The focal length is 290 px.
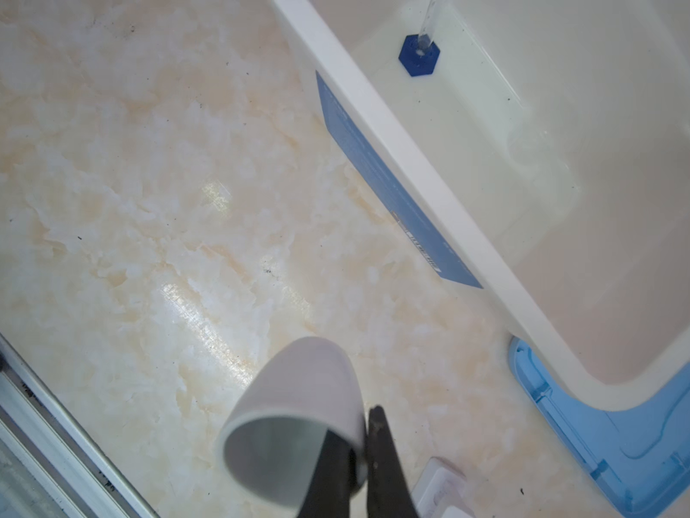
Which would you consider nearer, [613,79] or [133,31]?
[613,79]

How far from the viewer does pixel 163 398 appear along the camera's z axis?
0.302 metres

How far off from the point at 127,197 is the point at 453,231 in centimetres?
32.1

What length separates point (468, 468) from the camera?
313mm

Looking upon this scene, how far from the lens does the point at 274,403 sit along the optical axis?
8.0 centimetres

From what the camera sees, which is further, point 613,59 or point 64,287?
point 64,287

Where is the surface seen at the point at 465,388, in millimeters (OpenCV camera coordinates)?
(132, 133, 314)

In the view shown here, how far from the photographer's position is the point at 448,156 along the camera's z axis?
0.310 meters

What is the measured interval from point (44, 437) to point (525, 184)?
1.817 feet

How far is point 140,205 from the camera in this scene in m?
0.302

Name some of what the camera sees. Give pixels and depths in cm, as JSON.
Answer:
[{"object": "white cup", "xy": [301, 394], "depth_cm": 8.3}, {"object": "marble tabletop", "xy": [193, 309], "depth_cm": 30.4}]

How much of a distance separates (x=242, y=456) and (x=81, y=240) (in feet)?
1.052

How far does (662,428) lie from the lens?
1.033 ft

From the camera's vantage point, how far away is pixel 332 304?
0.309 metres

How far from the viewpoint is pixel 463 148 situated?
310 mm

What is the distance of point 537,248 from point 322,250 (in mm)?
230

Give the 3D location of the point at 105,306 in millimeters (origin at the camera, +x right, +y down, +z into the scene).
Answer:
(-241, 45, 300)
